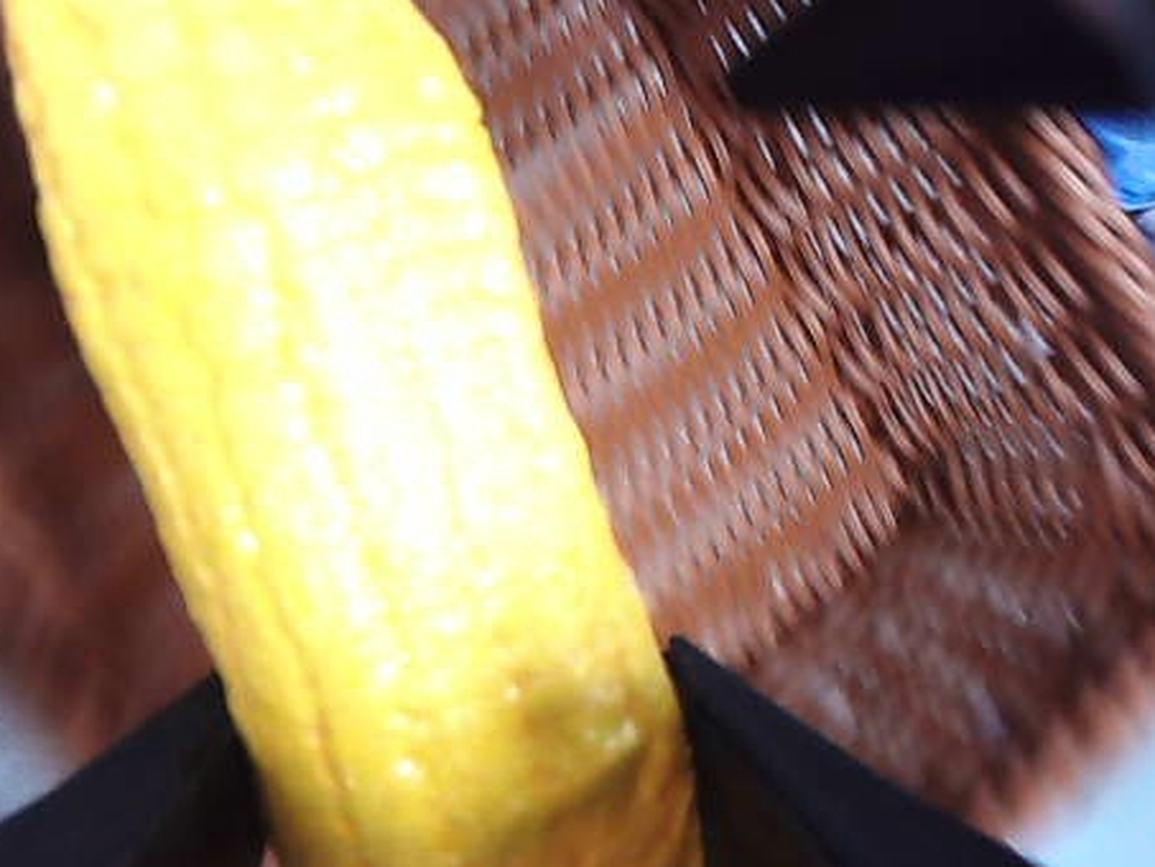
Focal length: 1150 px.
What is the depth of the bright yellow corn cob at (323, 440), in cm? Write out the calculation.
Physical span ≈ 4.8 cm
Opposite edges: (148, 499), (555, 364)
Span in the image = sqrt((555 - 148)^2 + (499 - 364)^2) = 429 px
Distance from the camera = focal length * physical span / span in the image = 1150 * 4.8 / 429 = 12.9 cm
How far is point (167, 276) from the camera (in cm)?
11.5
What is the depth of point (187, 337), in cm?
11.6
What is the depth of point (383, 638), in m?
0.12
